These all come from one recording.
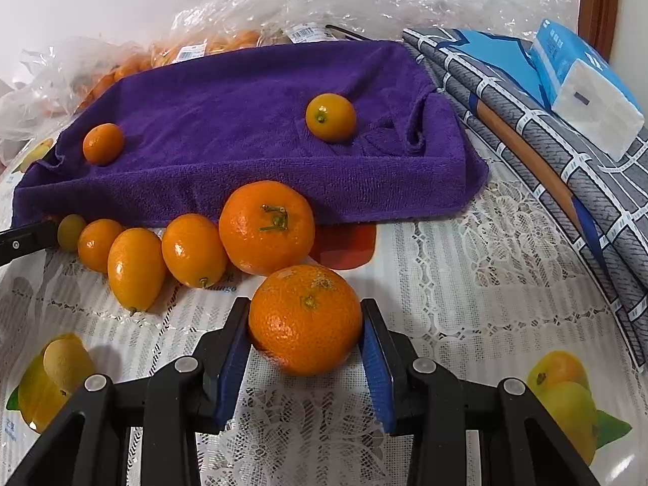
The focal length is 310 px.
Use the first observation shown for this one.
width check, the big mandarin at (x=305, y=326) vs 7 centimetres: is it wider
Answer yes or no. no
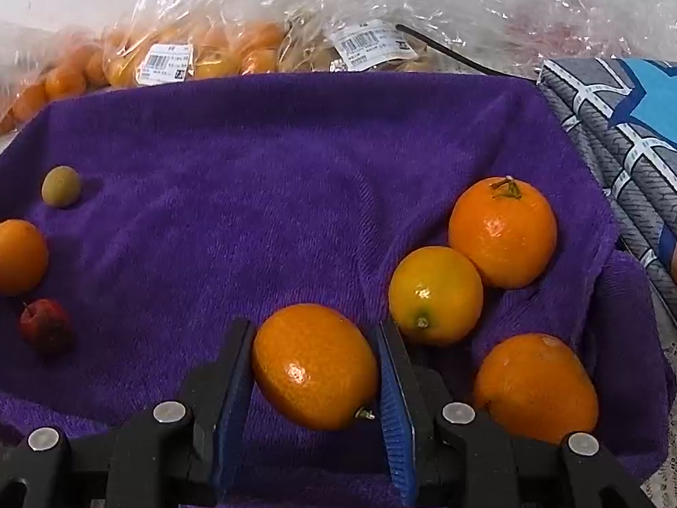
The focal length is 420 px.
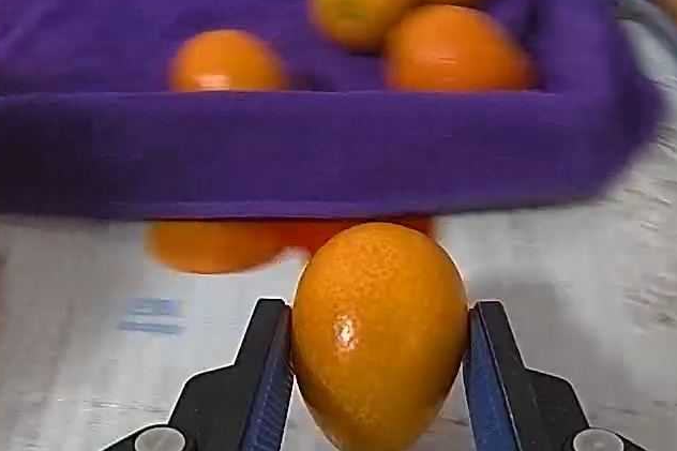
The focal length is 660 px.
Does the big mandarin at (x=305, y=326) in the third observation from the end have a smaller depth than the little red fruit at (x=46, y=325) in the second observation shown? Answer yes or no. yes
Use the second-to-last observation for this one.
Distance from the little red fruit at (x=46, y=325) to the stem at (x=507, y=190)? 18.9 centimetres
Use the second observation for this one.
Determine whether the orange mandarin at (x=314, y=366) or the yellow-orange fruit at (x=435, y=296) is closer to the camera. the orange mandarin
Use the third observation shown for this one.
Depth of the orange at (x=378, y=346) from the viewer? 10.3 centimetres
